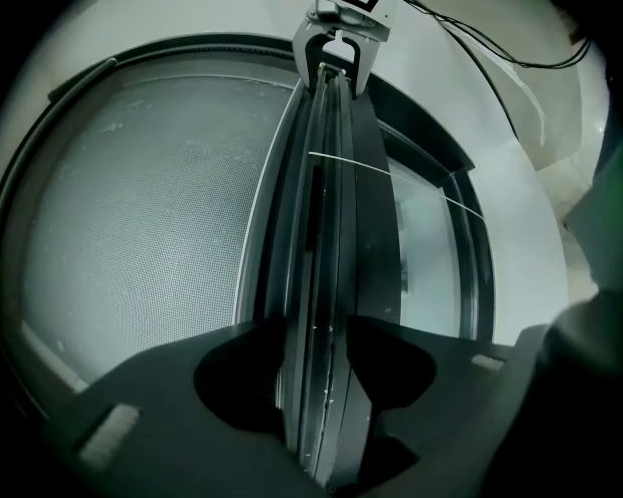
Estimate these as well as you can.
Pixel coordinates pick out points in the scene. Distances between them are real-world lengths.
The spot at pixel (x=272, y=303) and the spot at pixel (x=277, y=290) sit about 1.0 centimetres from each other.
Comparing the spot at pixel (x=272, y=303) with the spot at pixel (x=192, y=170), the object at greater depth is the spot at pixel (x=192, y=170).
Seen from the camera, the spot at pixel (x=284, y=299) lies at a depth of 10.2 centimetres.
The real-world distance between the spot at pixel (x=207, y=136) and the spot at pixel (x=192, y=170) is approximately 7.7 centimetres.
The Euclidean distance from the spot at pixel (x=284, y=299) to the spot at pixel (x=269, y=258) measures 3.1 centimetres.
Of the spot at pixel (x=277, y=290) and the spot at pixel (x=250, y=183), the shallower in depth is the spot at pixel (x=277, y=290).
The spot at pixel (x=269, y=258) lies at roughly 10.7 centimetres from the camera.
